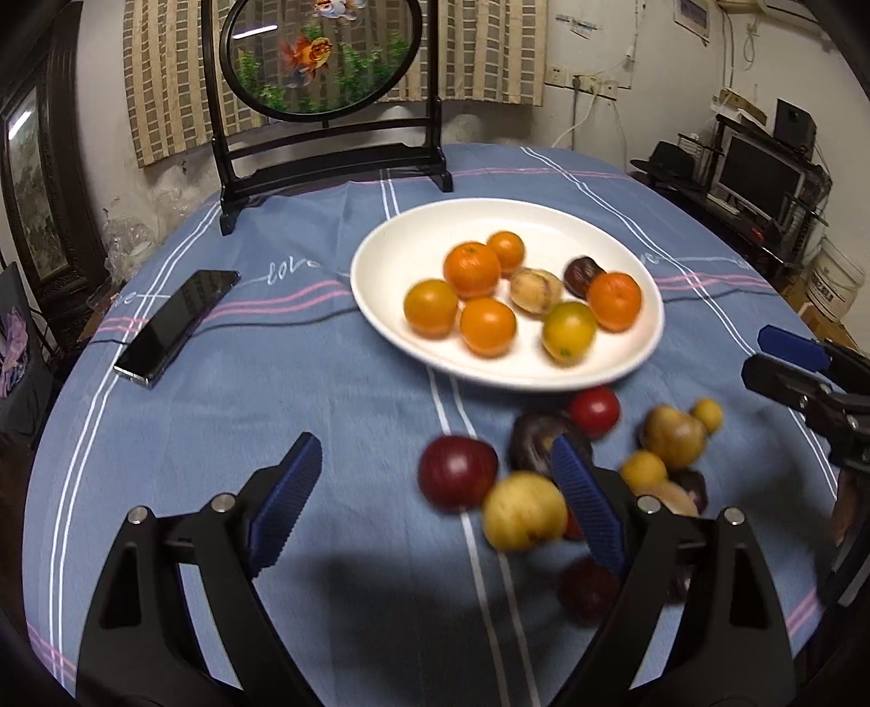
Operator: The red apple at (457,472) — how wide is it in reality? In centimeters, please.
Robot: 3.6 cm
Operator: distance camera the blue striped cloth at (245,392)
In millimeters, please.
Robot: 203 mm
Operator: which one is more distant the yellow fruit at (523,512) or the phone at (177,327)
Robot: The phone
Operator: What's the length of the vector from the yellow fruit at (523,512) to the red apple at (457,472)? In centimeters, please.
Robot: 3.4 cm
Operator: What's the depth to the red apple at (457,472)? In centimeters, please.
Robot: 13.8 cm
